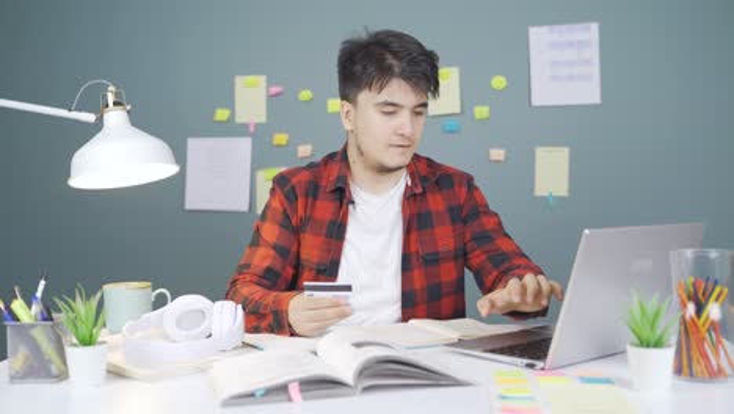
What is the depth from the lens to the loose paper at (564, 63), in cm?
244.9
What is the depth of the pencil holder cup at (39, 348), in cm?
106.3
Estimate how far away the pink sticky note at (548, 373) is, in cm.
107.3
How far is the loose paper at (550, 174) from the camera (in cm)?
245.3
